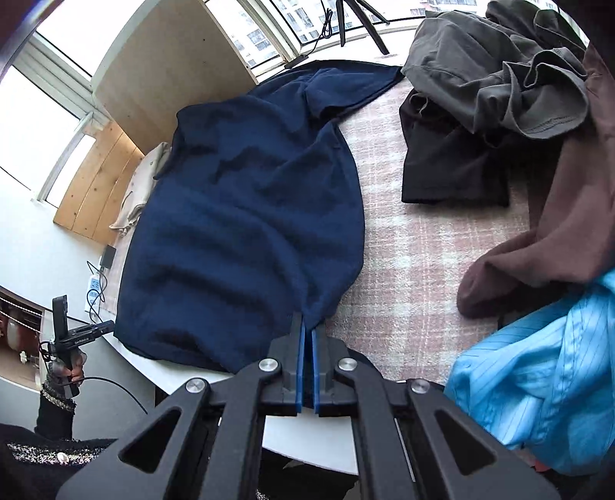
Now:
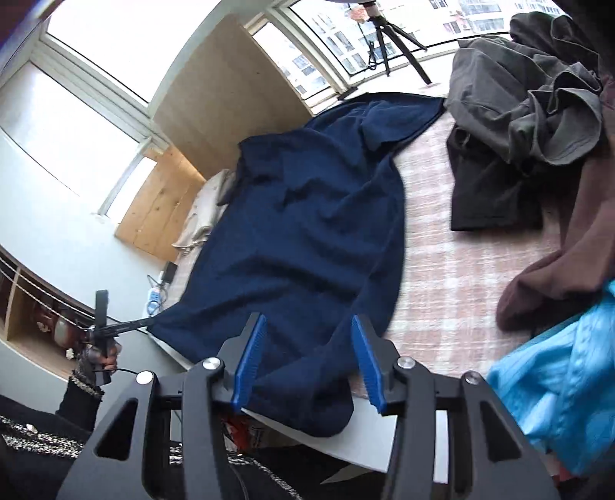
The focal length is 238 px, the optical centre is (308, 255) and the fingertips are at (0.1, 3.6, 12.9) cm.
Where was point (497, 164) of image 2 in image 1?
[460, 134]
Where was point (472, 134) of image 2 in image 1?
[432, 100]
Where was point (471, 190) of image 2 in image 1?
[427, 160]
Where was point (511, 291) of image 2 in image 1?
[476, 274]
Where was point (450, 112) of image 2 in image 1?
[407, 78]
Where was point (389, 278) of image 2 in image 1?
[331, 254]
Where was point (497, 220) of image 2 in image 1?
[457, 194]
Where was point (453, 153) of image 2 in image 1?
[407, 121]
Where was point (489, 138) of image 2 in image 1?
[451, 105]
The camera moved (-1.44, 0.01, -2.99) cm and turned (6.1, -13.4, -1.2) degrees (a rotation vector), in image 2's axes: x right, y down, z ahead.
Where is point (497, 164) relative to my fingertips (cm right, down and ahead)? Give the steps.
Same point in image 1: (460, 134)
Lens distortion: too large to triangulate
Depth by eye ≈ 15.7 cm
Right of the camera ≈ 17.7 cm
Down from the camera ≈ -8.5 cm
Offset = (right, down, depth) − fingertips = (17.7, -8.5, 15.7) − (0.1, 3.6, 12.9) = (17.6, -12.1, 2.8) cm
Between the fingers? no
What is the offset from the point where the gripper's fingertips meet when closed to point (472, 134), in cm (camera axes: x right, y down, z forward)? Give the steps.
Same point in image 1: (432, 100)
Lens distortion: too large to triangulate
Depth by eye ≈ 17.4 cm
Right of the camera ≈ 16.6 cm
Down from the camera ≈ -12.2 cm
Offset = (right, down, depth) − fingertips = (16.6, -12.2, 17.4) − (0.1, 3.6, 12.9) = (16.5, -15.8, 4.5) cm
Between the fingers? no
